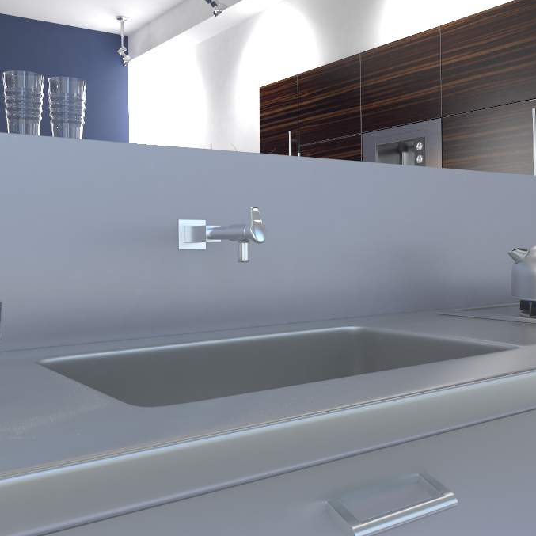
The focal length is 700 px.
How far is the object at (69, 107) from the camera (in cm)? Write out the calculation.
Opposite edges: (67, 76), (64, 137)
Real size ≈ 11.9 cm
Size in pixels = √((67 − 64)² + (137 − 76)²) = 61 px
Distance = focal length × real size ÷ size in pixels = 700 × 11.9 ÷ 61 = 136.6 cm
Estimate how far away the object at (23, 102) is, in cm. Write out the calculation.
Opposite edges: (23, 71), (21, 134)
Real size ≈ 11.9 cm
Size in pixels = √((23 − 21)² + (134 − 71)²) = 63 px
Distance = focal length × real size ÷ size in pixels = 700 × 11.9 ÷ 63 = 132.2 cm
